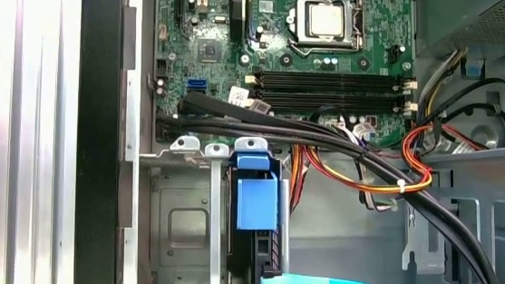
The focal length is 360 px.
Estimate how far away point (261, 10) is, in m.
0.335
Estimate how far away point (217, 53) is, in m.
0.329
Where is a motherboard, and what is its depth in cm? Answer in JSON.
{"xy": [288, 29], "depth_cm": 33.5}
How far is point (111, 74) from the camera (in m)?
0.166
